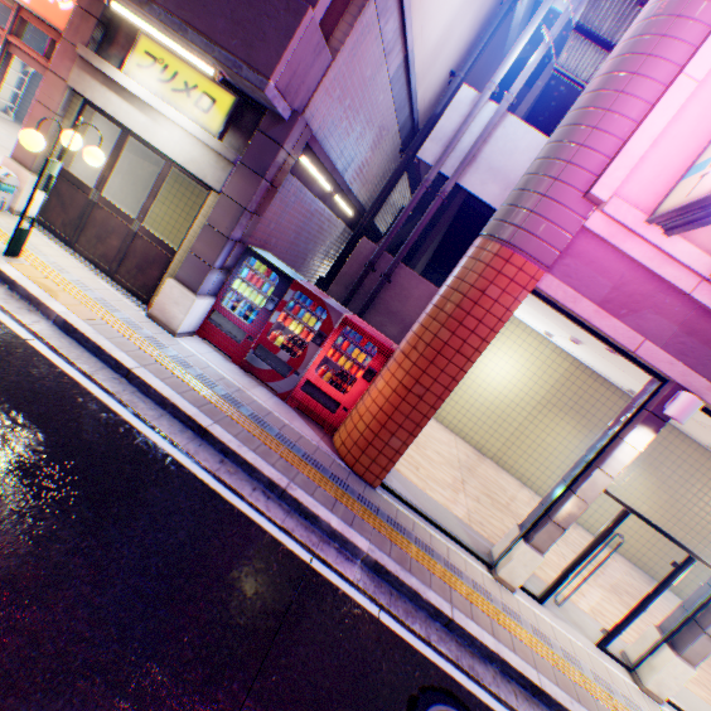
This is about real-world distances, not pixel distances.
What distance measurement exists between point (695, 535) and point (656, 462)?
272 centimetres

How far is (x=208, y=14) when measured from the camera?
5703 millimetres

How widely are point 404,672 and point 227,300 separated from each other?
6513 millimetres

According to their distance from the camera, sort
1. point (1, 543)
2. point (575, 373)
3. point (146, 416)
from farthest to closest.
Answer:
point (575, 373) > point (146, 416) > point (1, 543)

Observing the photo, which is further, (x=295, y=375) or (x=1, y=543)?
(x=295, y=375)

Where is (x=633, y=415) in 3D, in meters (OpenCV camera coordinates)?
(4.37, 0.94, 6.34)

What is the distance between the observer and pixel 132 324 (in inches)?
269

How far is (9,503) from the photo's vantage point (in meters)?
3.38

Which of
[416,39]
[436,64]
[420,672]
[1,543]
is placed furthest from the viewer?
[436,64]

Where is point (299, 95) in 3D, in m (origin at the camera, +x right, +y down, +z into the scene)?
(-0.89, -4.14, 6.42)

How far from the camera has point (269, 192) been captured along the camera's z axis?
7.16m

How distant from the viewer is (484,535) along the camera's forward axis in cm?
820

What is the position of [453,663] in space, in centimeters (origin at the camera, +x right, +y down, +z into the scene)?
(118, 373, 488)

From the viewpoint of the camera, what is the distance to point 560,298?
20.1 ft

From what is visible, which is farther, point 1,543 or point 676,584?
point 676,584

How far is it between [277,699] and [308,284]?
6.27 metres

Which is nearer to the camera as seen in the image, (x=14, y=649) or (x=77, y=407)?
(x=14, y=649)

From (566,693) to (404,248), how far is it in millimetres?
9322

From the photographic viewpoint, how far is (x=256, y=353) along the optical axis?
307 inches

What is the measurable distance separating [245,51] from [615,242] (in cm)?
593

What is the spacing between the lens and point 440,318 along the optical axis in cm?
665

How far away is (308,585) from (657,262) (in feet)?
20.8

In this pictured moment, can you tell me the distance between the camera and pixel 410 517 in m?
6.91
